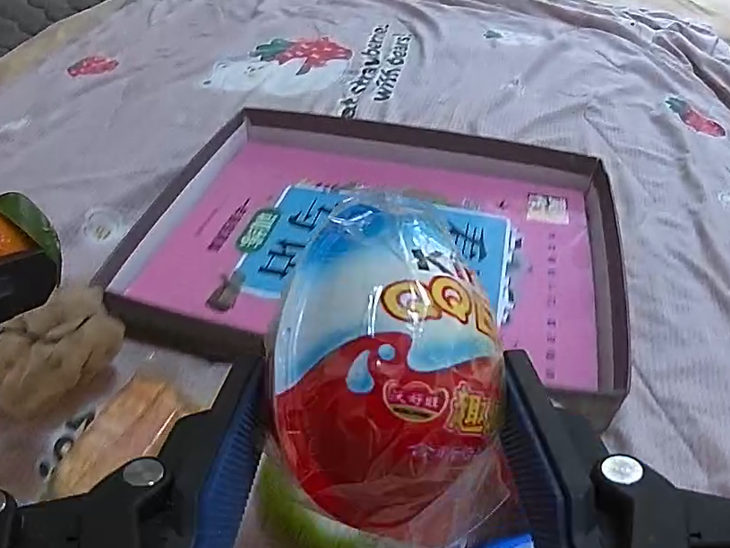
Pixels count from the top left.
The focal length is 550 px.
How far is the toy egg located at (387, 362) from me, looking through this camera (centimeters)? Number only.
9.2
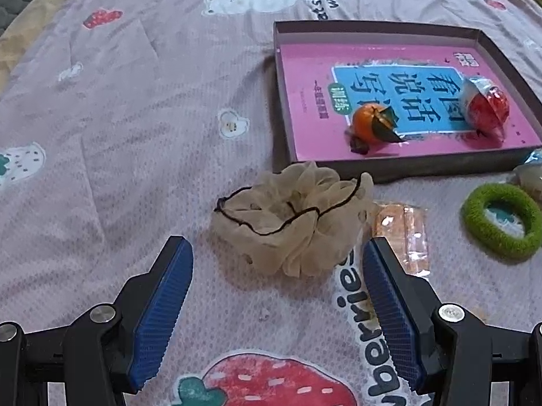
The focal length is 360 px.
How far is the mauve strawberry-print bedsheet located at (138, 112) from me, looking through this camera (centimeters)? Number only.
34.3
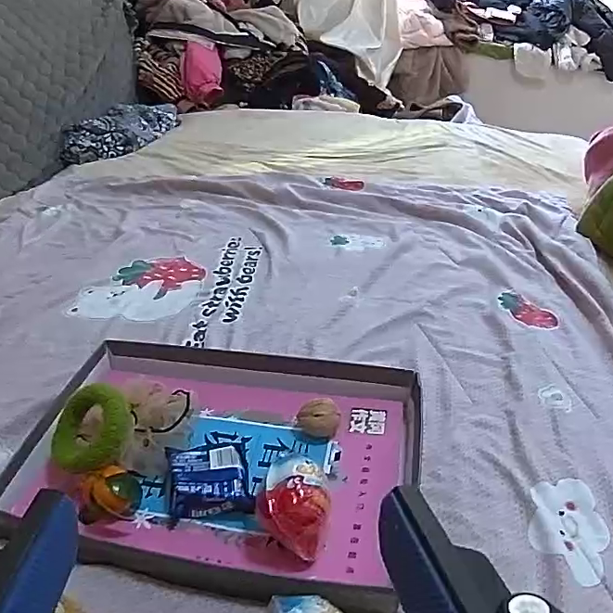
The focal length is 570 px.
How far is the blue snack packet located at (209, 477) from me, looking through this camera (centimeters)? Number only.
40.0
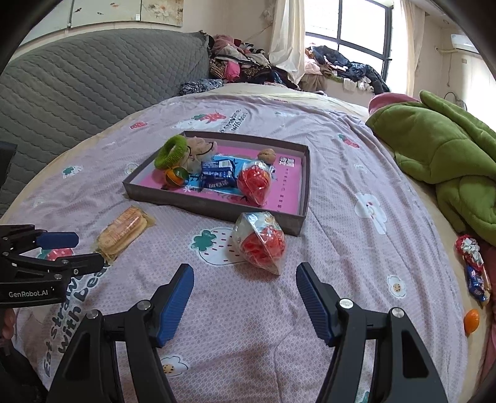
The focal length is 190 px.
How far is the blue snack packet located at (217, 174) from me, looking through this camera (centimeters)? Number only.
29.5
